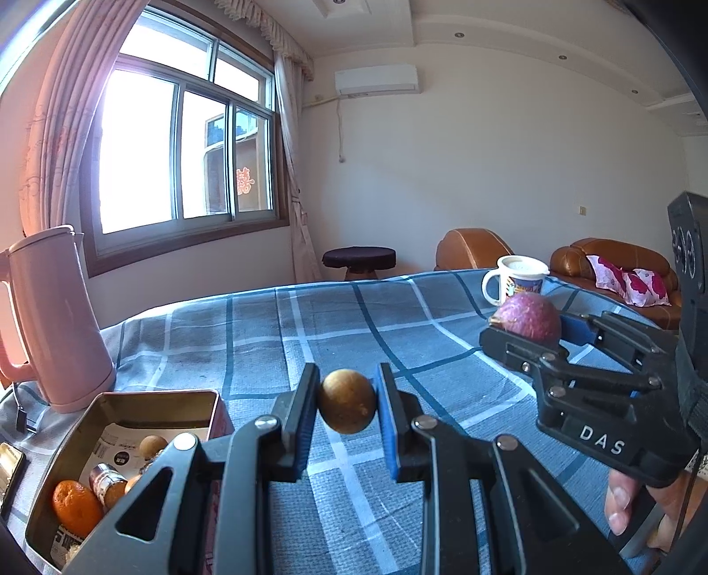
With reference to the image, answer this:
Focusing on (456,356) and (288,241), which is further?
(288,241)

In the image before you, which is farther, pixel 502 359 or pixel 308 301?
pixel 308 301

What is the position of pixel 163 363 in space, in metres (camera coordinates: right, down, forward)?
(-0.253, 0.084, 0.307)

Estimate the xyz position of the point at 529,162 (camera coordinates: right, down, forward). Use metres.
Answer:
(1.743, -1.332, 1.872)

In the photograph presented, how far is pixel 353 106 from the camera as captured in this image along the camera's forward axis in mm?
2105

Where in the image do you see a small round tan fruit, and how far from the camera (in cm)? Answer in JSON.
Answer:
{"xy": [348, 407], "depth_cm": 10.0}

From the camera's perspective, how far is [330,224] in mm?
2542

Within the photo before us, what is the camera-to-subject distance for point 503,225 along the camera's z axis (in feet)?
7.067

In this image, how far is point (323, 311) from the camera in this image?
1.347 feet

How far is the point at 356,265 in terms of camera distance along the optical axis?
2092mm

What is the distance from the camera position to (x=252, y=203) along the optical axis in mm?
1997

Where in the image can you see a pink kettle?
(53, 319)

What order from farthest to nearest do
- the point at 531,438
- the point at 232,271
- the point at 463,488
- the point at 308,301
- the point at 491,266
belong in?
the point at 232,271 → the point at 491,266 → the point at 308,301 → the point at 531,438 → the point at 463,488

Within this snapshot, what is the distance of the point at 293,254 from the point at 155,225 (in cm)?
145.2

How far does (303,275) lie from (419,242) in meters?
1.123

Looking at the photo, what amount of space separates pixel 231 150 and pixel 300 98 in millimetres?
1075

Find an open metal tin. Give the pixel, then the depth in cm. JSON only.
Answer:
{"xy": [133, 400], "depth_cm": 18.7}

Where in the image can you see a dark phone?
(9,469)

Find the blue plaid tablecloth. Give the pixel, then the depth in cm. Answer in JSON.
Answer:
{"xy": [310, 327], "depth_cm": 38.8}

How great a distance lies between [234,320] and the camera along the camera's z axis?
377mm

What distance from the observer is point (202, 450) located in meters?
0.067

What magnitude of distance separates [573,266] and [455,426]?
2.494m
